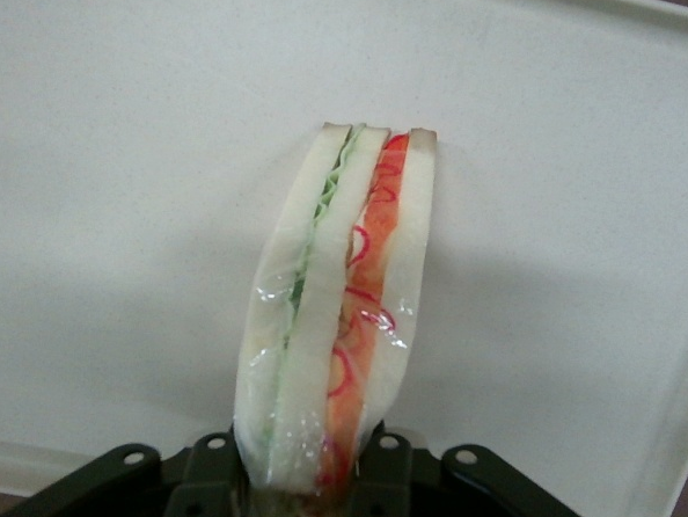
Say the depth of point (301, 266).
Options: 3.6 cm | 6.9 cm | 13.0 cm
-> 13.0 cm
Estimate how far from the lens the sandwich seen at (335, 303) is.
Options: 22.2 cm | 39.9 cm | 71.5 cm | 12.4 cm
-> 12.4 cm
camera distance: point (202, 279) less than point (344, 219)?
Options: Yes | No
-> No
